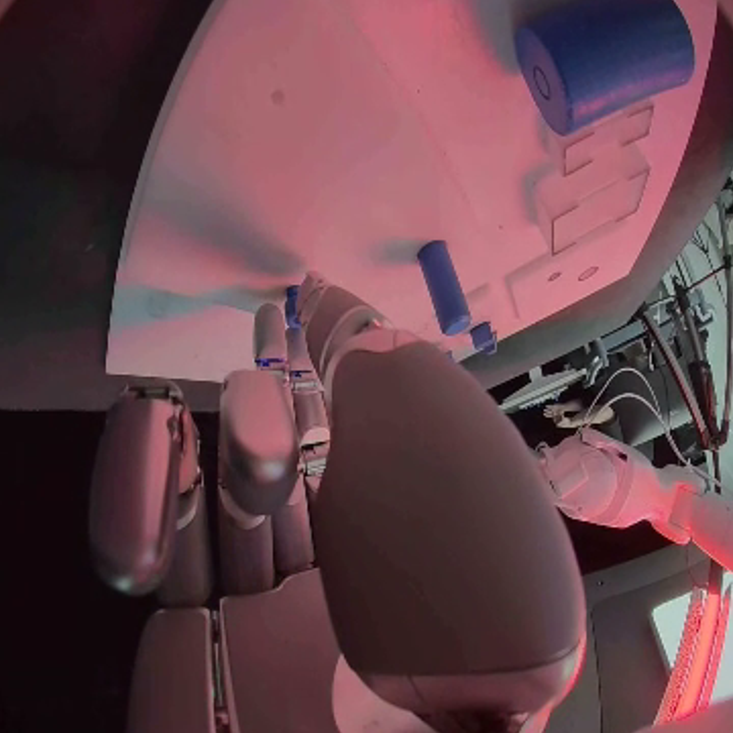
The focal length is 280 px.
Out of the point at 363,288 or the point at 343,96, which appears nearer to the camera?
the point at 343,96

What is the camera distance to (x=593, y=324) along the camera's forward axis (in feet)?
1.420

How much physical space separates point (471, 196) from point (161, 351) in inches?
7.92

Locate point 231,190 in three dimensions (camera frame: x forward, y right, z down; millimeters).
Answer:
(89, -50, -54)

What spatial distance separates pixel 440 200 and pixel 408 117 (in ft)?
0.147

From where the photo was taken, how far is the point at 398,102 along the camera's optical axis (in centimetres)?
8.0

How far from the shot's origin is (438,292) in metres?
0.130

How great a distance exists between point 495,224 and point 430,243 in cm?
4.7

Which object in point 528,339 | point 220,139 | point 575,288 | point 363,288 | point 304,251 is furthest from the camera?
point 528,339

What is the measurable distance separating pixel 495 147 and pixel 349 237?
7.7 centimetres

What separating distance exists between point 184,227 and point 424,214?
0.360ft

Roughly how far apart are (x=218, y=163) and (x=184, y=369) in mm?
150

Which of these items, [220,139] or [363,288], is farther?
[363,288]

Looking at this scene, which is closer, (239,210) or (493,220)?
(239,210)

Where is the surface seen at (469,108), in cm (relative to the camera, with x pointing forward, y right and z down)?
(8.5, 3.9, -8.0)

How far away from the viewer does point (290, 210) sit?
0.107 m

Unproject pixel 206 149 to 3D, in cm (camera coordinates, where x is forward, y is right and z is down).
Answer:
(7.3, -5.2, -5.9)

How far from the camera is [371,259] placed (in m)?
0.150

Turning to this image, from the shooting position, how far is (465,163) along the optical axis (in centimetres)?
10.8

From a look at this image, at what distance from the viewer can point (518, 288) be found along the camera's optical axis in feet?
0.715

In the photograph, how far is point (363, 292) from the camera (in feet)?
0.570

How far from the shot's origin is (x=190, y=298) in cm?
12.7

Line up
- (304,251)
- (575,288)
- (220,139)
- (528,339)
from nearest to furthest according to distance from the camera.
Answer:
(220,139) → (304,251) → (575,288) → (528,339)
